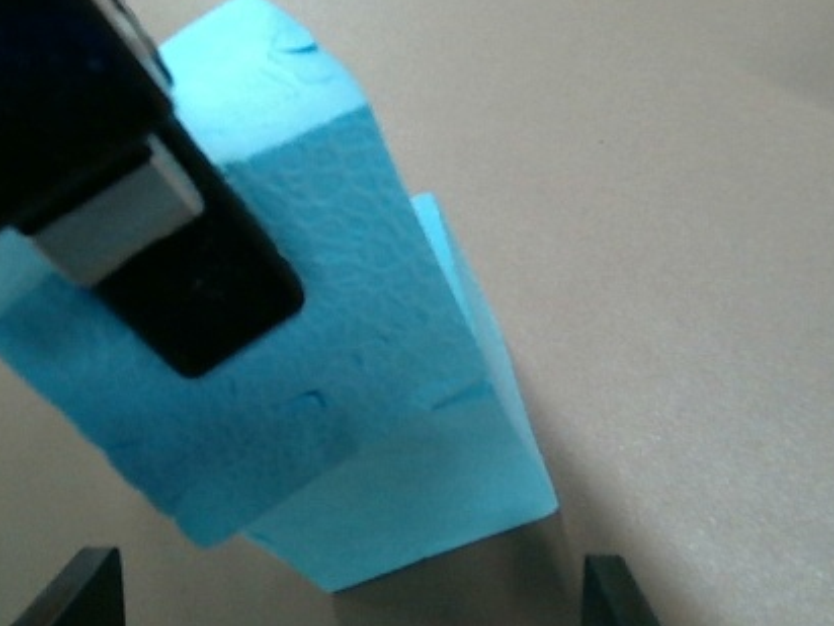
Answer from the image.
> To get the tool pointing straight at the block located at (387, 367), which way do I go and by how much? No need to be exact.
right 6 mm; up 49 mm
